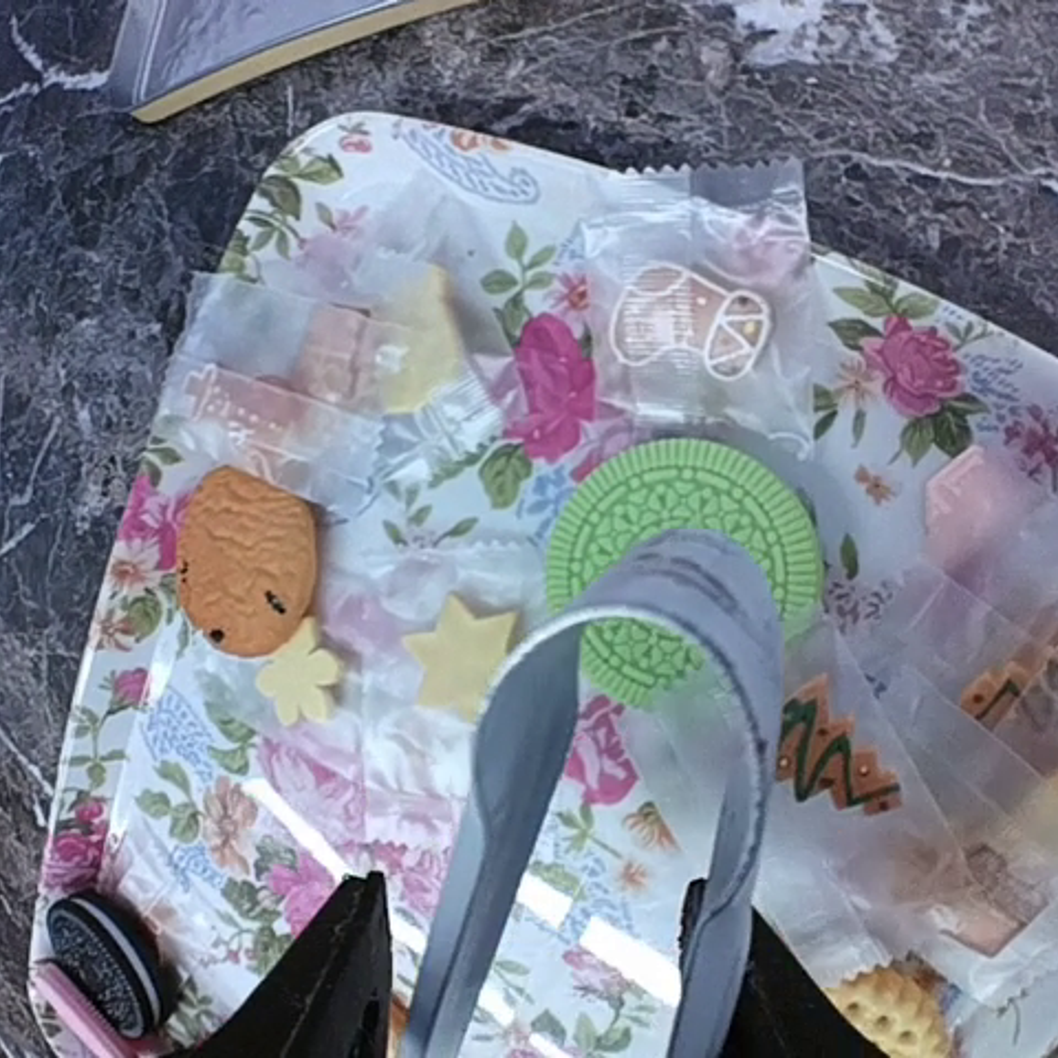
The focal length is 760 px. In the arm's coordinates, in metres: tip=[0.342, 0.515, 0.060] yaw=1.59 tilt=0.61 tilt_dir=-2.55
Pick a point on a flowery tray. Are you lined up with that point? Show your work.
Flowery tray: at (920, 380)
Spot straight below the gripper: (606, 836)
Error right in the image ≈ 0.053 m
Error up in the image ≈ 0.076 m
Image right, in the arm's axes = (cos(yaw), sin(yaw)) = (cos(1.59), sin(1.59)) = (-0.019, 1.000)
Image up, in the arm's axes = (-sin(yaw), cos(yaw)) = (-1.000, -0.019)
Move = error right × image right + error up × image up = 0.053 × (-0.019, 1.000) + 0.076 × (-1.000, -0.019) = (-0.077, 0.052) m
Goal = tip + move = (0.342, 0.515) + (-0.077, 0.052) = (0.265, 0.567) m
Distance to move = √((-0.077)² + 0.052²) = 0.093 m
Lined up (within 0.02 m)? 0.093 ≥ 0.02, so no
